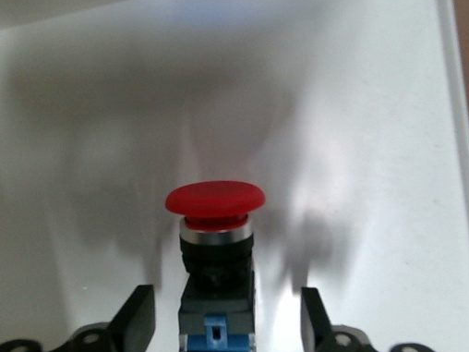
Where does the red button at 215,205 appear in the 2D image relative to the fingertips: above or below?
above
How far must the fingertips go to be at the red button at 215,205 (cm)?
5.6
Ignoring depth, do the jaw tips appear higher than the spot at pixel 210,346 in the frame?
yes
